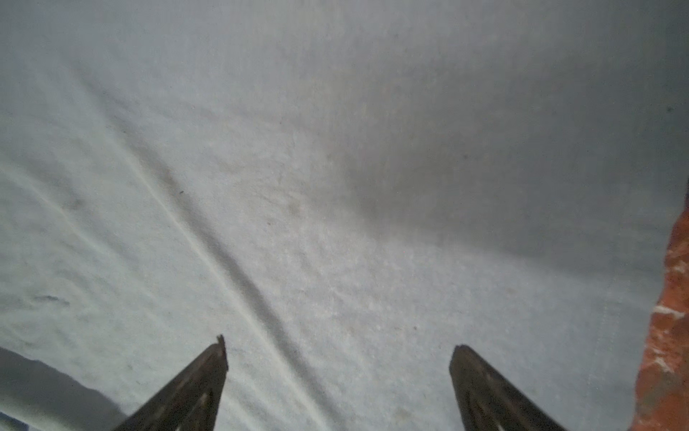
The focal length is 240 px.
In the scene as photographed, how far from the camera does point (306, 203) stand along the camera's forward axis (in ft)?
0.53

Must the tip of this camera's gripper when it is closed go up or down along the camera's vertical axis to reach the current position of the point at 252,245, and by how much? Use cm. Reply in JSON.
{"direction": "up", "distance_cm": 3.1}

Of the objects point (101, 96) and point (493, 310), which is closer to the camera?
point (493, 310)

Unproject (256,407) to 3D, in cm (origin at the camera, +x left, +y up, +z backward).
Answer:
(6.0, -13.5, -18.4)

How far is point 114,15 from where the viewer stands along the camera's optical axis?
0.590 feet

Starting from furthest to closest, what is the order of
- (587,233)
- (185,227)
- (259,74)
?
(185,227)
(259,74)
(587,233)

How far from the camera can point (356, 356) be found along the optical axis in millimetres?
164

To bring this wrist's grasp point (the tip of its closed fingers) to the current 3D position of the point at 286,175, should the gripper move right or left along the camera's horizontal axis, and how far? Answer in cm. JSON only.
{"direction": "left", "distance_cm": 3.2}

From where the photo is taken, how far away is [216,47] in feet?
0.54

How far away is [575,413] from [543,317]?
0.06m

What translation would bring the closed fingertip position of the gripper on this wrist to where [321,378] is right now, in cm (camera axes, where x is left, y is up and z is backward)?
(0.9, -5.6, -7.6)

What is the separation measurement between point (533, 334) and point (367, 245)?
0.11 metres

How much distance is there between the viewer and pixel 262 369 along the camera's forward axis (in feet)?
0.59

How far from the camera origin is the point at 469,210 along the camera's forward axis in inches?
5.61

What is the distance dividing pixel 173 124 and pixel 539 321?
268 millimetres

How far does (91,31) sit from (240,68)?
0.13 metres

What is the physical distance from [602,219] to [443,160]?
8.7cm

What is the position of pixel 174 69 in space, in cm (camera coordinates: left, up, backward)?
(11.6, 9.9, -17.3)

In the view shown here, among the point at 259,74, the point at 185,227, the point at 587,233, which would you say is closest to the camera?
the point at 587,233

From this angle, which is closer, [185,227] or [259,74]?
[259,74]

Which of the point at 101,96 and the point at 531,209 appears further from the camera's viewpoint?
the point at 101,96

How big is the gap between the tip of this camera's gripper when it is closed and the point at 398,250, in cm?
7.7

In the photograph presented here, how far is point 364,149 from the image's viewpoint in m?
0.15

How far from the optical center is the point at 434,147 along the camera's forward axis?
0.471ft

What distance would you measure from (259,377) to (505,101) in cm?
23.3

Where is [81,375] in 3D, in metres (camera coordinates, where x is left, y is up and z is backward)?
(0.232, -0.135, -0.220)

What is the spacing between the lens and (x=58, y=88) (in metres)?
0.20
